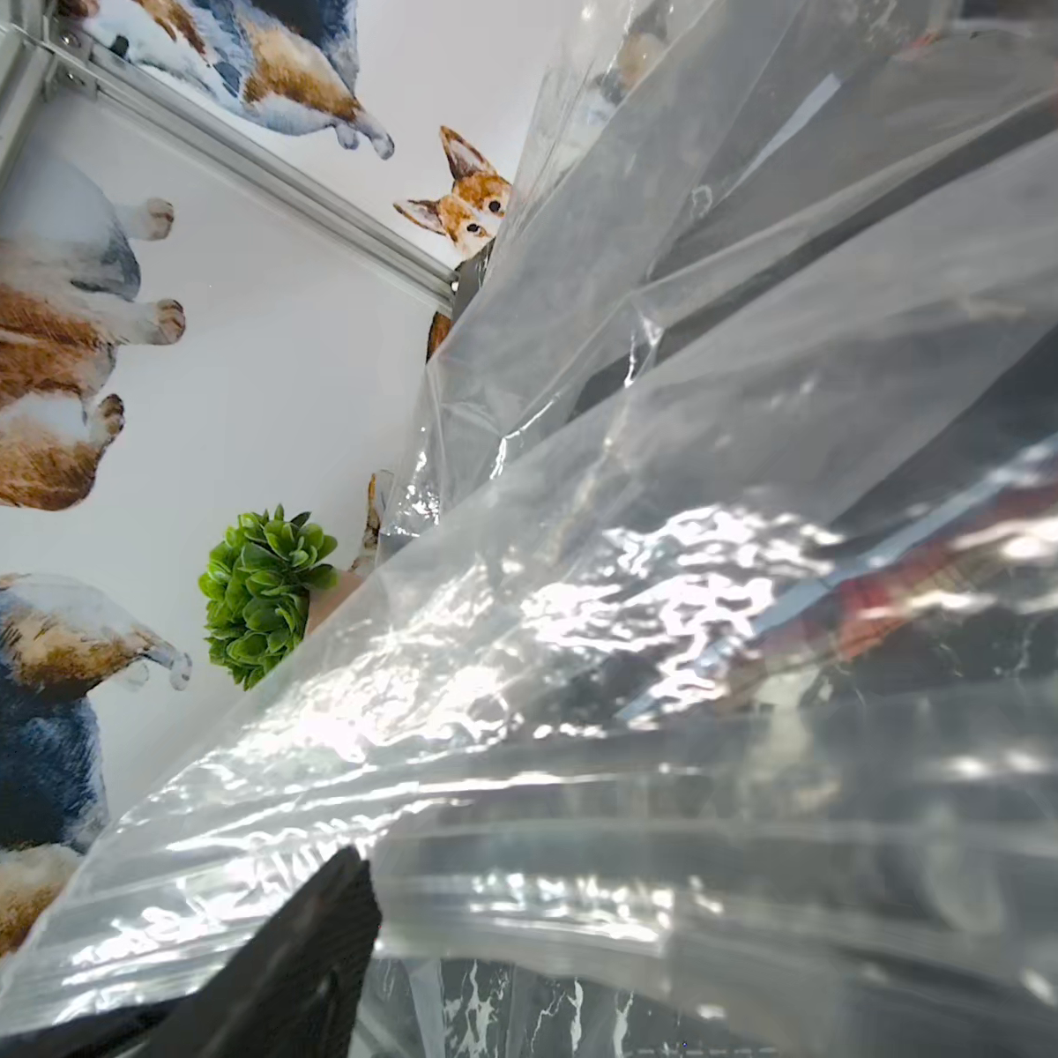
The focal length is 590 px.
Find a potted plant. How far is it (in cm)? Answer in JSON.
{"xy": [263, 578], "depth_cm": 44.8}
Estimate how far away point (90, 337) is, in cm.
55.3
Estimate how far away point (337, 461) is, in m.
0.69
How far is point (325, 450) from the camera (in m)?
0.69
